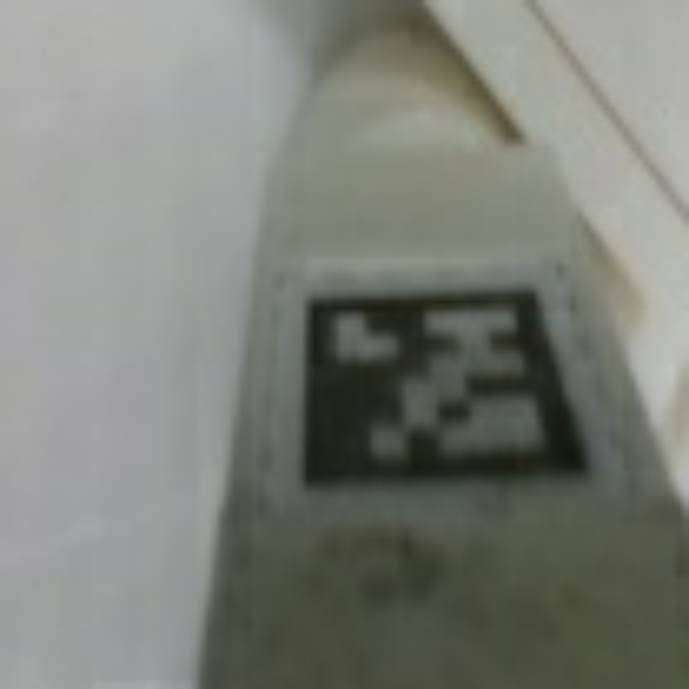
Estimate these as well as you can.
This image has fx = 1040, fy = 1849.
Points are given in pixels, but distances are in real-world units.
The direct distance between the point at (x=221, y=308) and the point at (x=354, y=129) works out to 34 mm.
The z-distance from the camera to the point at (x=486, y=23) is 111 mm.
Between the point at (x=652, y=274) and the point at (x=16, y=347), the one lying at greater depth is the point at (x=16, y=347).
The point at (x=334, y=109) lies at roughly 122 mm from the camera.
